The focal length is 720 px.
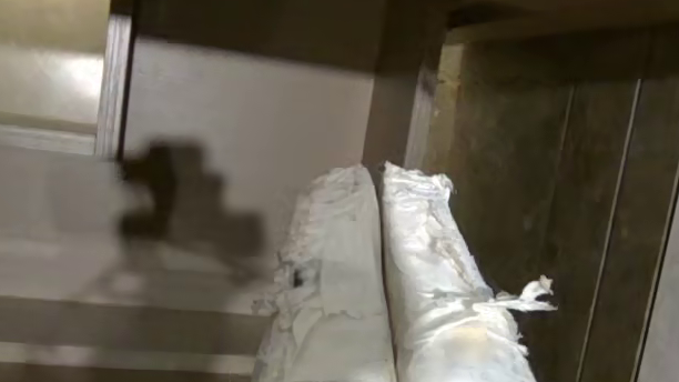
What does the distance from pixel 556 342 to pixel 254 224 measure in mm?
310

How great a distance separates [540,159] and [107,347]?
1.348ft

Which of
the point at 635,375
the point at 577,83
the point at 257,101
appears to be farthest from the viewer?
the point at 257,101

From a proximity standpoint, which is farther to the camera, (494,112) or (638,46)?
(494,112)

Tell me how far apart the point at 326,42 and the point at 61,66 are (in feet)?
1.18

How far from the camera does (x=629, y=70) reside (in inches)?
21.22

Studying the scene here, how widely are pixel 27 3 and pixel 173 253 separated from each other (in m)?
0.38

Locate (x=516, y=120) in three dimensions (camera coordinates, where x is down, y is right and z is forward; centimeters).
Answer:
(-6.5, 16.5, 68.2)

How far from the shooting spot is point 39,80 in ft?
2.83

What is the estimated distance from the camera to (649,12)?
1.525ft

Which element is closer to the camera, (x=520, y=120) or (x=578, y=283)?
(x=578, y=283)

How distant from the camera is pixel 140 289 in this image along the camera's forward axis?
70.1 cm

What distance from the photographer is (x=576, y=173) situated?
58.3 centimetres

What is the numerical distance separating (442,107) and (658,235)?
38.4cm

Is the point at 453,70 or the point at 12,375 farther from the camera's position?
the point at 453,70

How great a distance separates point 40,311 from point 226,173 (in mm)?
218

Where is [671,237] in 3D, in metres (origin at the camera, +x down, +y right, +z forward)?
(0.032, 0.222, 0.483)

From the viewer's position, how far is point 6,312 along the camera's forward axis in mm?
632

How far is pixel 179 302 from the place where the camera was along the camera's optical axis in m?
0.71

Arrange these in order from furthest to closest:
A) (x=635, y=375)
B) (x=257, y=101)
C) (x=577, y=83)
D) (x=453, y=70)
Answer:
(x=453, y=70) → (x=257, y=101) → (x=577, y=83) → (x=635, y=375)

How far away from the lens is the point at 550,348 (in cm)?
58.5

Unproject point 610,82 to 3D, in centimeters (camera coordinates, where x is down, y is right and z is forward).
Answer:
(-8.1, 20.6, 55.6)

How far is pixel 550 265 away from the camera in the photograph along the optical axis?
1.962 feet
